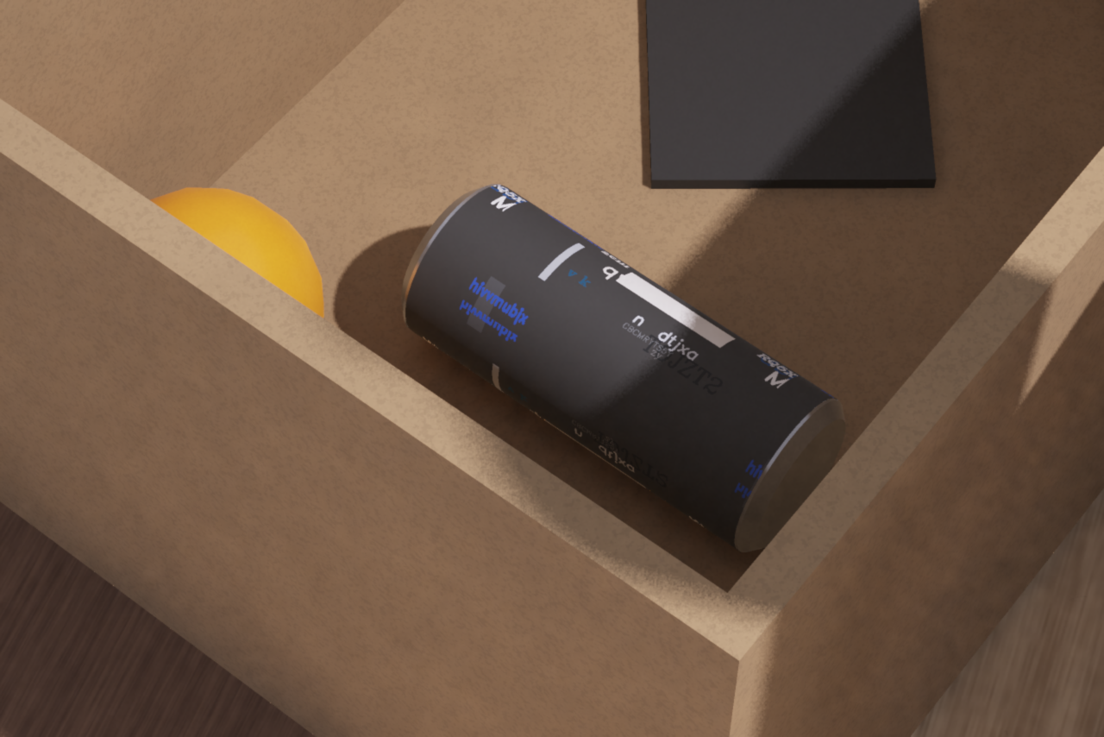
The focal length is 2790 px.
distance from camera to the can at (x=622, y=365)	32.0 inches.
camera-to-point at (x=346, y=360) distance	24.3 inches.
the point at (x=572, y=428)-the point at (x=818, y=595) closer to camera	The point at (x=818, y=595).
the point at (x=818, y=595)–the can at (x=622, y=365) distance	8.5 inches.
